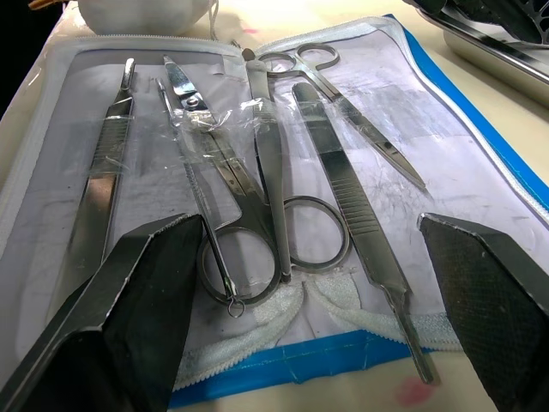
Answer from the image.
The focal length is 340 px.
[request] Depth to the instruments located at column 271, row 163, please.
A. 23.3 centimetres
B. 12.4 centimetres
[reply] B.
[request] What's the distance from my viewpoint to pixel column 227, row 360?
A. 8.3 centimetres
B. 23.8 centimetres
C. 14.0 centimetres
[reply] A.
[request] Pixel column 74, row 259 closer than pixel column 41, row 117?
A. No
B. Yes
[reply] B.
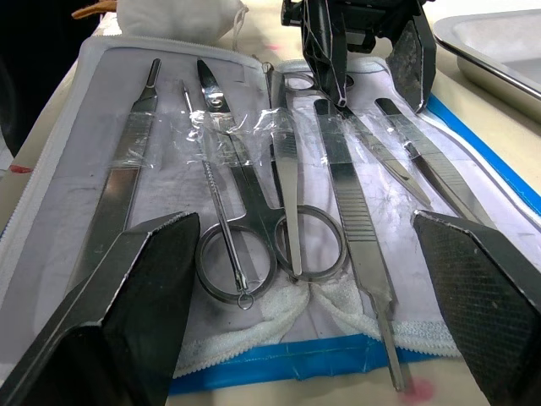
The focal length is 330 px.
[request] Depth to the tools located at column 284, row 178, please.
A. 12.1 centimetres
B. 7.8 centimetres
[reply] A.
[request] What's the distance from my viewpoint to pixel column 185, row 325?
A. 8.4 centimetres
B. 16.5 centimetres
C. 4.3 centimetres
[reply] A.
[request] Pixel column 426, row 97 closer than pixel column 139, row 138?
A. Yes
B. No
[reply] B.
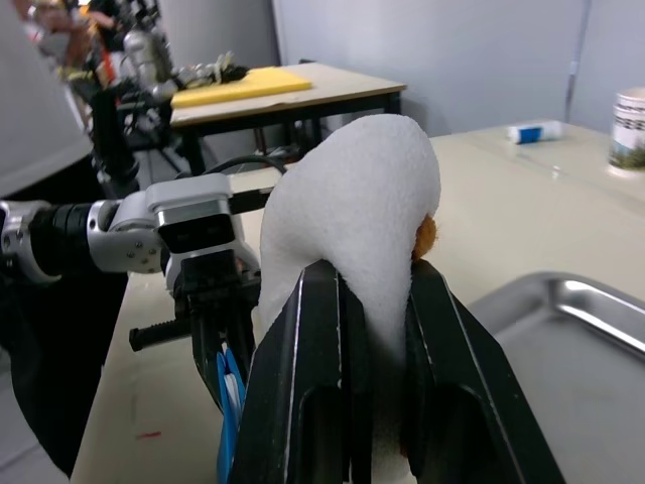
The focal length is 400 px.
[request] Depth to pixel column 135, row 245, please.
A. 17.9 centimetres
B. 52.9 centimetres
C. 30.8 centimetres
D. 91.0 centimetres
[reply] C.
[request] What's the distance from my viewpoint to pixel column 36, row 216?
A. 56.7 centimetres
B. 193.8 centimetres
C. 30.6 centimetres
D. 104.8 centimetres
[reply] C.
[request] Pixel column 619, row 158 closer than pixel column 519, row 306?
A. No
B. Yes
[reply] A.
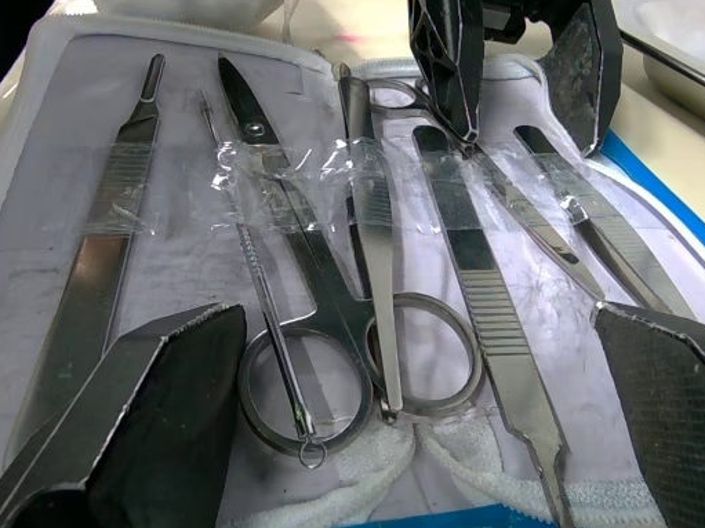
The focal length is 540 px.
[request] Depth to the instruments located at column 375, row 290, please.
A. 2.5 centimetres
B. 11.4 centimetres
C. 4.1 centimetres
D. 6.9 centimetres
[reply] B.
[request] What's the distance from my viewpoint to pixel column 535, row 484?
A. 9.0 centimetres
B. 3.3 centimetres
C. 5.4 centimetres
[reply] A.
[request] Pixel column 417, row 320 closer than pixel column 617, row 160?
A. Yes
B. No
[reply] A.
